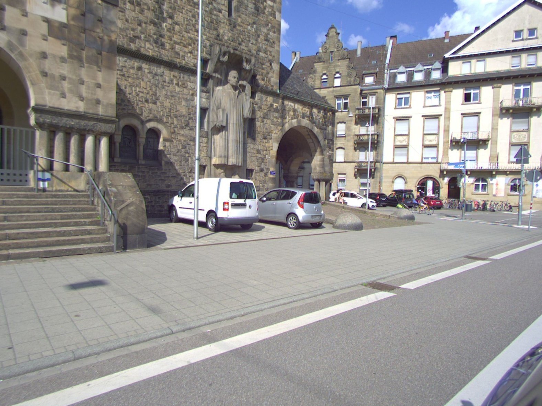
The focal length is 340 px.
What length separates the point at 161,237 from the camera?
32.4 ft

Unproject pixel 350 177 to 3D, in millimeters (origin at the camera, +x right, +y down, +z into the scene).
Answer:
(11316, -3562, 49334)

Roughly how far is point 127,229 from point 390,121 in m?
45.4

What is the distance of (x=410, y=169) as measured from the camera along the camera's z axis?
46.5m

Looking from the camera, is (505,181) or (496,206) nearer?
(496,206)

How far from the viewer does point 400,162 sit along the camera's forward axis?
46851 mm

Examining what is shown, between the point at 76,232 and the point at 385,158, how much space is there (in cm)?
4518

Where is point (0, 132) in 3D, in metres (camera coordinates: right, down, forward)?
(-7.44, -1.87, 8.89)

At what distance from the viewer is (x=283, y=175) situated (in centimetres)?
2548

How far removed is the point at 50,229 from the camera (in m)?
7.35

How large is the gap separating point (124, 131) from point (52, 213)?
278 inches

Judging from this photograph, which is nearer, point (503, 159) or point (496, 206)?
point (496, 206)

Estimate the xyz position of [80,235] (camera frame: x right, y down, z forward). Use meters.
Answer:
(-4.42, 0.73, 7.62)

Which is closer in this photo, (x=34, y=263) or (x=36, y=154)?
(x=34, y=263)

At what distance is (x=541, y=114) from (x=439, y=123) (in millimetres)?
10204

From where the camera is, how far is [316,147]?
23.0 meters

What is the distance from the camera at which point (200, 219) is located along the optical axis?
12290 mm

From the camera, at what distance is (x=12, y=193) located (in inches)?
318

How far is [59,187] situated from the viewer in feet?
29.8

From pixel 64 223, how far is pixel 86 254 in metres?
1.26

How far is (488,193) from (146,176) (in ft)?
141

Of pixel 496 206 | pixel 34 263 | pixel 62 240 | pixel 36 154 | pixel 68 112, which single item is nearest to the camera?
pixel 34 263

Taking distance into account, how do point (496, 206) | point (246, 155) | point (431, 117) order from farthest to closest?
point (431, 117)
point (496, 206)
point (246, 155)
